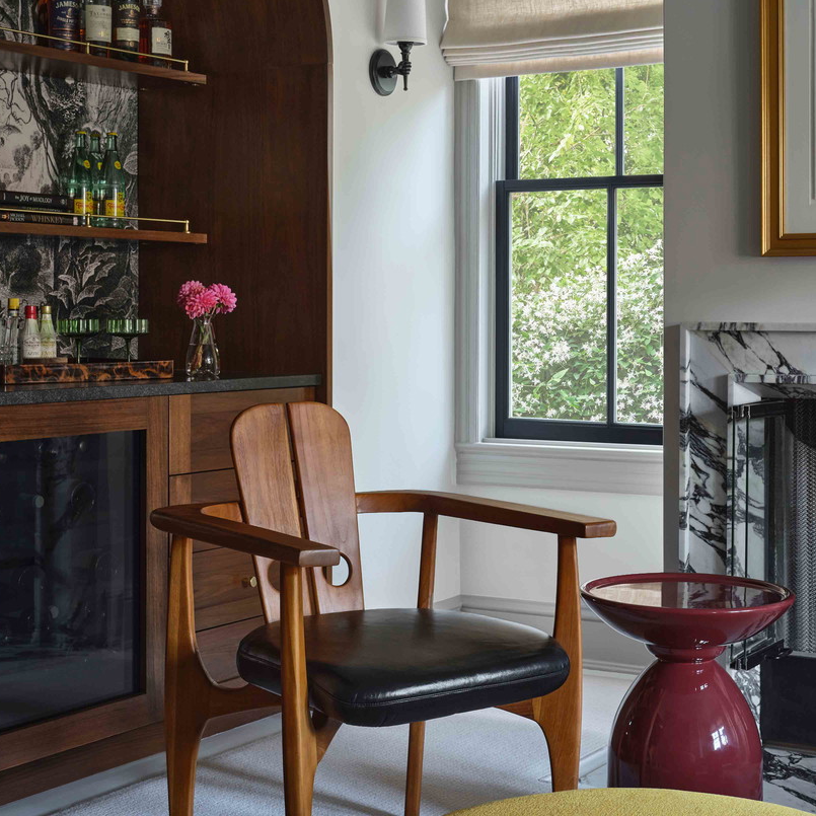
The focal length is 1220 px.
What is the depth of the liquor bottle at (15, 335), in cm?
305.9
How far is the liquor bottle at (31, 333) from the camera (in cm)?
302.5
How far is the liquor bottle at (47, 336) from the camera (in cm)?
307.2
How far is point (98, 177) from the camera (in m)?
3.40
